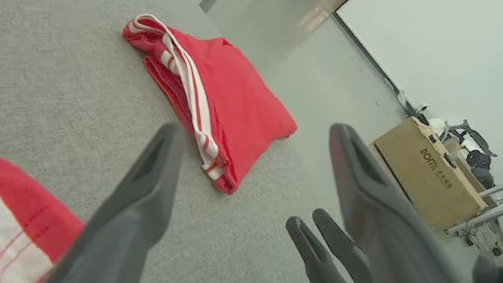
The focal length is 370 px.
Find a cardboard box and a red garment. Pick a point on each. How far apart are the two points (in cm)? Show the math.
Cardboard box: at (433, 180), depth: about 183.3 cm
Red garment: at (233, 114), depth: about 37.0 cm
Difference in the image plane: about 102.3 cm
Depth difference = 183.3 - 37.0 = 146.3 cm
Total distance = sqrt(difference in the image plane^2 + depth difference^2) = sqrt(102.3^2 + 146.3^2) = 178.5 cm
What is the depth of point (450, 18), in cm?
365.9
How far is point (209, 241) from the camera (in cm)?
27.8
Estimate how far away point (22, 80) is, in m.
0.23
